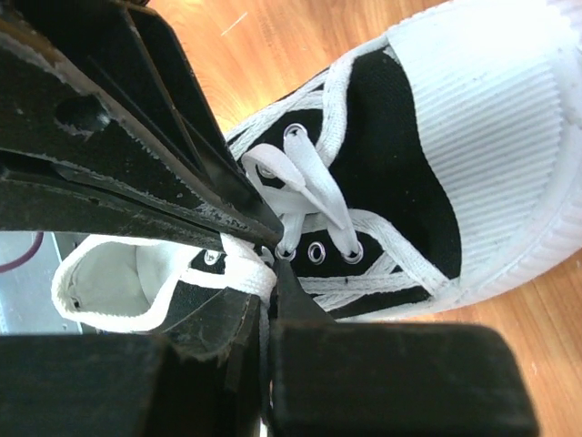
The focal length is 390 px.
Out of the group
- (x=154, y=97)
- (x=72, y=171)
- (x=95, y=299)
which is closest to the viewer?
(x=72, y=171)

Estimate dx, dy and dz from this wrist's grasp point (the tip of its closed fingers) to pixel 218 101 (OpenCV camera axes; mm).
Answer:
(-35, -86, 81)

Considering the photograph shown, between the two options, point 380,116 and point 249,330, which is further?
point 380,116

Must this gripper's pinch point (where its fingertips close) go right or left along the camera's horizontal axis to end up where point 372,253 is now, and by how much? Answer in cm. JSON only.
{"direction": "right", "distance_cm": 3.4}

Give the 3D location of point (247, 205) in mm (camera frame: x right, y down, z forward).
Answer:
(-13, -4, 120)

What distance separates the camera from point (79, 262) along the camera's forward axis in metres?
0.197

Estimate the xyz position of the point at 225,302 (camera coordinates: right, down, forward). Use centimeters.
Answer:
(-1.6, 2.1, 9.8)

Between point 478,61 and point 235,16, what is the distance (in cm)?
15.2

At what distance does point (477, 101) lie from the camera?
0.103 m

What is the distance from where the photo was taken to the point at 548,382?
137mm

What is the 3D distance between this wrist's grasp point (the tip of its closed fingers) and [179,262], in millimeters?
43

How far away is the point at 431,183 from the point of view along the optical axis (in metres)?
0.116

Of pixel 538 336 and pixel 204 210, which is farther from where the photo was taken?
pixel 538 336

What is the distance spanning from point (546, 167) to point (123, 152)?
0.099 meters

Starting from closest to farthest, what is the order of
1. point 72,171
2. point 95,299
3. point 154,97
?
point 72,171
point 154,97
point 95,299

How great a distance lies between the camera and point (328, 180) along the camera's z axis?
0.125 meters

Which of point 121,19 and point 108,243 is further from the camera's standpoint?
point 108,243

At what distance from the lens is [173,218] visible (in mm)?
100

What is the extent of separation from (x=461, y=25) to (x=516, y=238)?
5.9cm

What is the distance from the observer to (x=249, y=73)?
0.691 feet

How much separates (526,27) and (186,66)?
0.093 metres

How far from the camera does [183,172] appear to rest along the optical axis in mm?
91

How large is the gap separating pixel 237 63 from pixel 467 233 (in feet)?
0.522

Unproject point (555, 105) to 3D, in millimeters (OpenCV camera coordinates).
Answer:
(63, -27, 93)

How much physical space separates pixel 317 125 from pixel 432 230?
1.91 inches

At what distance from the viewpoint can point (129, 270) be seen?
234 mm

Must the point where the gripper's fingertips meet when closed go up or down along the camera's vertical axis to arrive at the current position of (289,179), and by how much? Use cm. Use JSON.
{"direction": "up", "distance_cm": 3.0}
